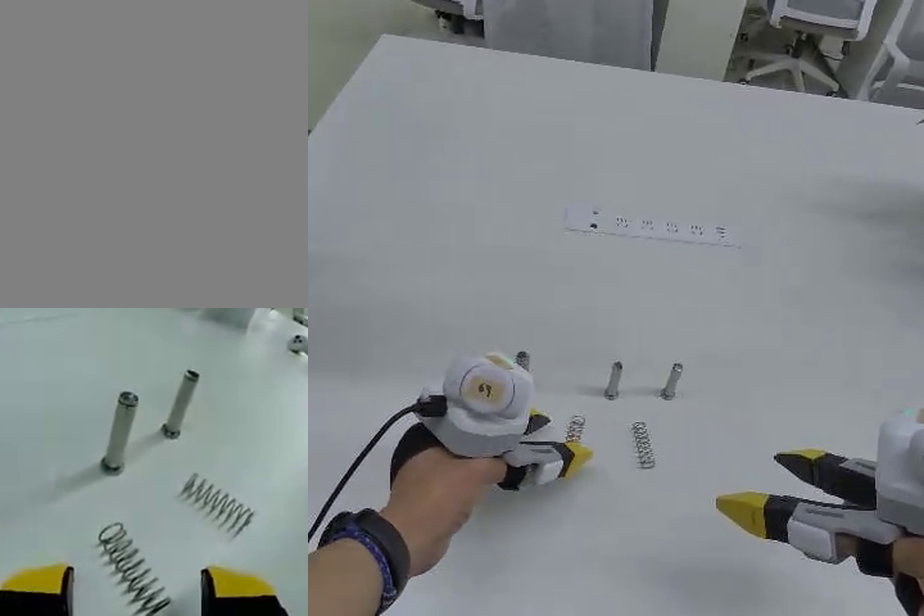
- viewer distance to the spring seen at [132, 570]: 5.7 inches
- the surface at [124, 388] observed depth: 10.9 inches
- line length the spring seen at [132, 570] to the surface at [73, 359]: 9.6 inches
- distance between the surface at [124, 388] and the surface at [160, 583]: 7.7 inches
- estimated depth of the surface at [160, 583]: 5.6 inches
